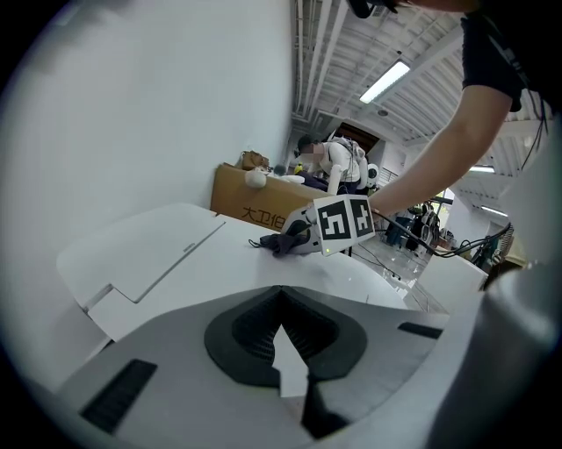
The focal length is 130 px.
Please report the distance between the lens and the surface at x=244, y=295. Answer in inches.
It's about 3.4 inches away.
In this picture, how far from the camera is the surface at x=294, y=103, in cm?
It's 263.3 centimeters away.
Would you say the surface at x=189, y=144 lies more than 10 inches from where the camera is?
Yes
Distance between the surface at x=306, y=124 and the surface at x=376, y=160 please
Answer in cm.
I'd say 247.5 centimeters.
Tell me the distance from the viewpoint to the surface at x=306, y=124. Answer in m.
That's 3.628 meters.
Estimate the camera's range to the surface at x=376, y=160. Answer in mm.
Roughly 3447 millimeters.
